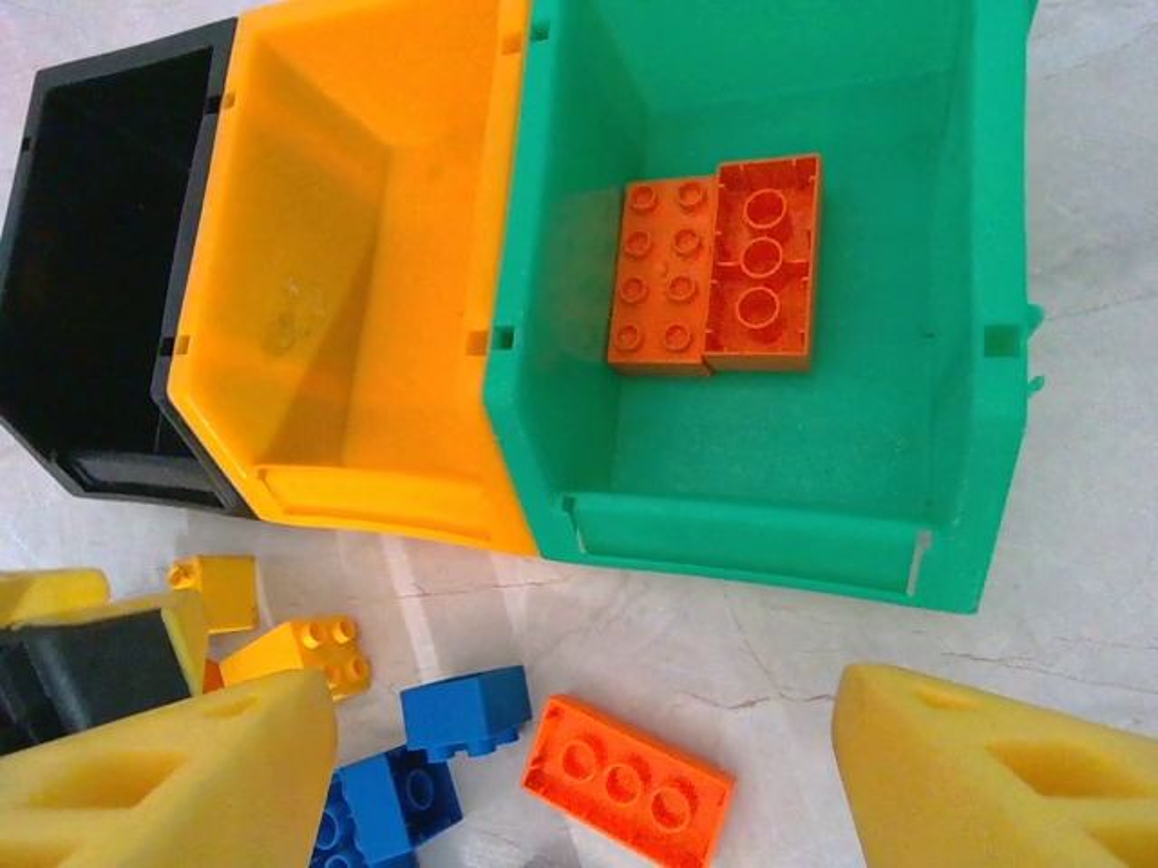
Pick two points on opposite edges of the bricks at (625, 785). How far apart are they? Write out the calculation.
Physical size: about 6.4 cm
Opposite edges: (534, 741), (720, 831)
Size in pixels = sqrt((720 - 534)^2 + (831 - 741)^2) = 207 px
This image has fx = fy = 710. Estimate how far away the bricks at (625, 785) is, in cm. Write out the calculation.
Depth = focal length * physical size / size in pixels = 710 * 6.4 / 207 = 22.0 cm
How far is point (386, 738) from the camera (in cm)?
27.3
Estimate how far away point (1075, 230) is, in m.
0.206
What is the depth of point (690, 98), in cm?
25.4
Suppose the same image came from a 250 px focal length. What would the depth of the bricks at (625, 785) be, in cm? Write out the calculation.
Depth = focal length * physical size / size in pixels = 250 * 6.4 / 207 = 7.7 cm
